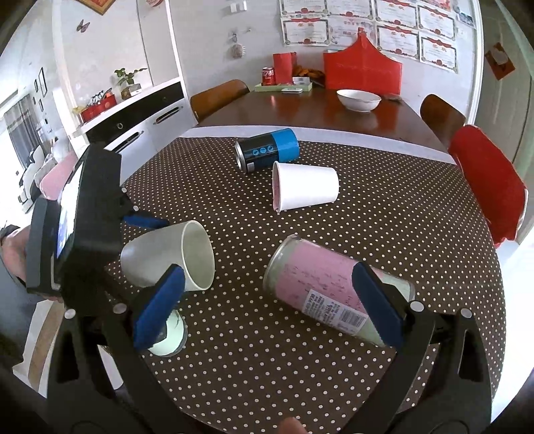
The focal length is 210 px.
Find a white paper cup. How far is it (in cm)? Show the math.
Position in the image: (305, 190)
Endpoints: (304, 164), (306, 206)
Span in pixels = √((306 - 304)² + (206 - 164)²) = 42 px
Physical span ≈ 5.9 cm
Depth = focal length × physical span / span in pixels = 210 × 5.9 / 42 = 29.5 cm
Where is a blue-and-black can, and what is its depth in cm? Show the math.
Position in the image: (267, 149)
Endpoints: (235, 158), (298, 143)
Span in pixels = √((298 - 235)² + (158 - 143)²) = 65 px
Physical span ≈ 12.2 cm
Depth = focal length × physical span / span in pixels = 210 × 12.2 / 65 = 39.4 cm
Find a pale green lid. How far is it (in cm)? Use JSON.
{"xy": [169, 334], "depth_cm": 16.4}
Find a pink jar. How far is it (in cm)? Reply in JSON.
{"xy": [334, 287], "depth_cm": 15.5}
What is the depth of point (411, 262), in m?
0.219
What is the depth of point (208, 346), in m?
0.181
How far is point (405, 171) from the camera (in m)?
0.358
